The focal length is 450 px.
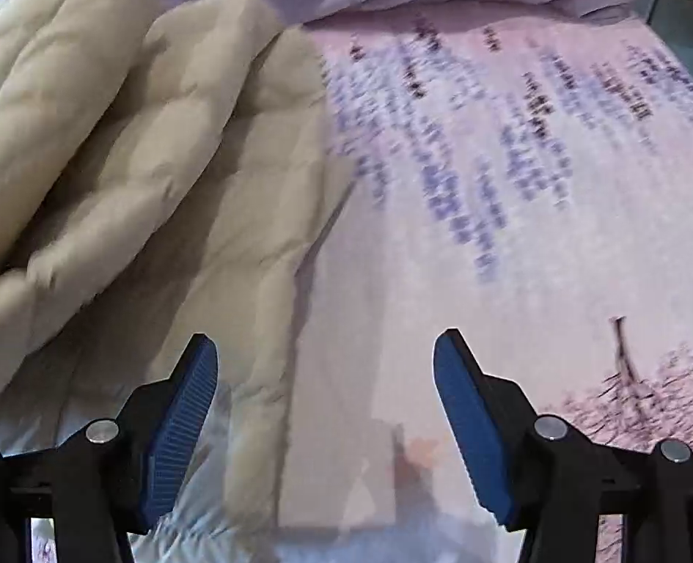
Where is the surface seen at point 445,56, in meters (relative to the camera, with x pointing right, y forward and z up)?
(0.078, 0.309, 0.170)

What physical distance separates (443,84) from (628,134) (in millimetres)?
142

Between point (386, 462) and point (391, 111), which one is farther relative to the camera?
point (391, 111)

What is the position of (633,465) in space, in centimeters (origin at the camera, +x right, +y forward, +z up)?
(5.5, 6.9, -3.7)

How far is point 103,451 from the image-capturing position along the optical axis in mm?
68

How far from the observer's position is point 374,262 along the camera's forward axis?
0.23 metres

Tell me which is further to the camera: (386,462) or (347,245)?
(347,245)

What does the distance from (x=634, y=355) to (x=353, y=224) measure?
6.57 inches

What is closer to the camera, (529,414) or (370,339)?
(529,414)

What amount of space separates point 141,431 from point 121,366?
0.277 ft

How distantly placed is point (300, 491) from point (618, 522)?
14.8 centimetres

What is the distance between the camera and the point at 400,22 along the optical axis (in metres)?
0.34

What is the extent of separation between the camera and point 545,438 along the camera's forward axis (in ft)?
0.24

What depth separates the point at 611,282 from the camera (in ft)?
0.71

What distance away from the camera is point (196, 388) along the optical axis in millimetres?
99

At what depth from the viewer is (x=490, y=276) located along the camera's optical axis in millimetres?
223

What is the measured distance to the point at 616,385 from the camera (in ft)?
0.63

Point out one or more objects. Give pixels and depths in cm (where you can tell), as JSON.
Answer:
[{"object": "beige quilted coat", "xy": [70, 190]}, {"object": "pink sheet", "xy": [547, 205], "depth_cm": 24.1}]
